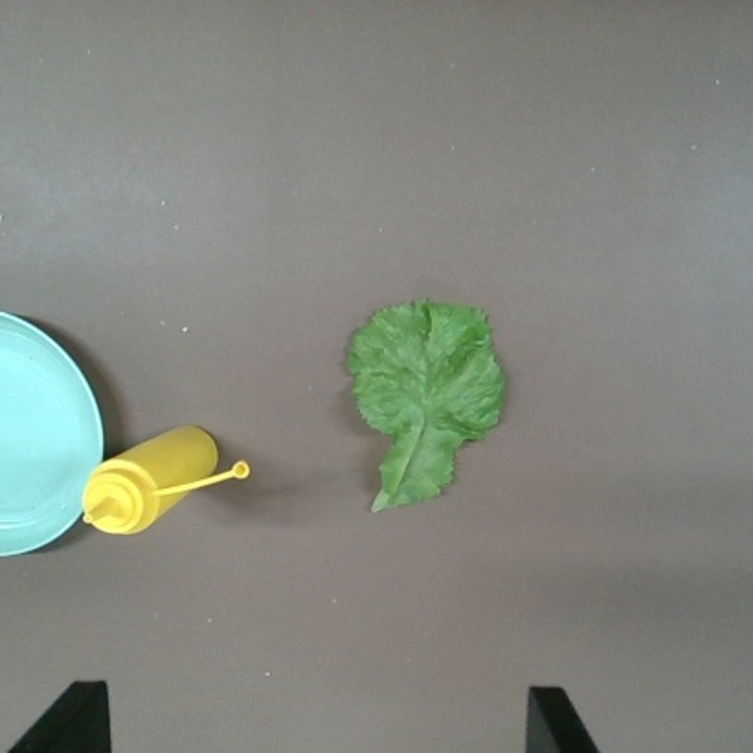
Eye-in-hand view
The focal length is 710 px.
wrist cam says up or down from the gripper's centerline for the leaf at (430, 386)?
up

Measure the sideways offset of the yellow squeeze bottle from the jaws. In centimetres, please. A rough figure will do.
left 13 cm

how far left or right do the fingers have to go to be in line with the leaf at (430, 386)
In centimetres, please. A rough figure will do.
right 6 cm

What's the camera's distance to the yellow squeeze bottle, in centimetres? A rough figure will do.
approx. 43 cm

